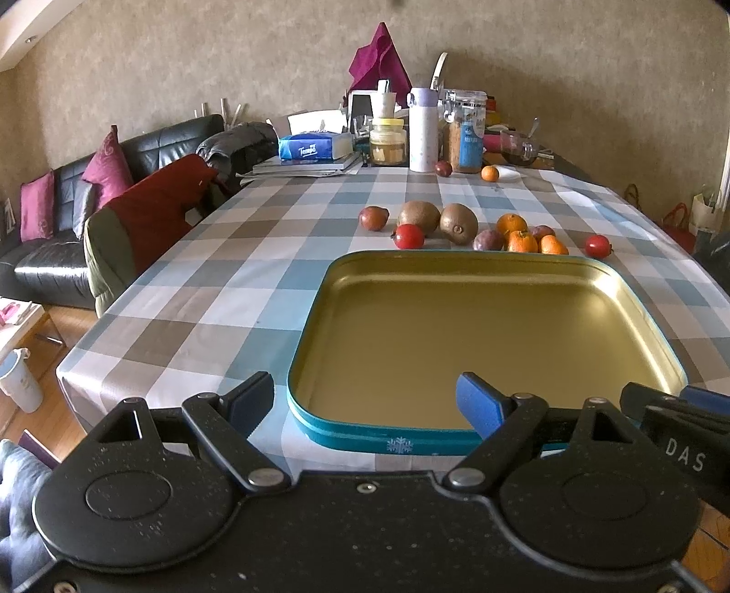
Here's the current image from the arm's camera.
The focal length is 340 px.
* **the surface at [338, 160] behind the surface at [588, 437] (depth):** 68 cm
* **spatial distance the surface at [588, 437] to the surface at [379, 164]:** 77 cm
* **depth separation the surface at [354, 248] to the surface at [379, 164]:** 34 cm
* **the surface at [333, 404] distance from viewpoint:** 23 cm
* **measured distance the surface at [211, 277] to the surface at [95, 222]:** 25 cm
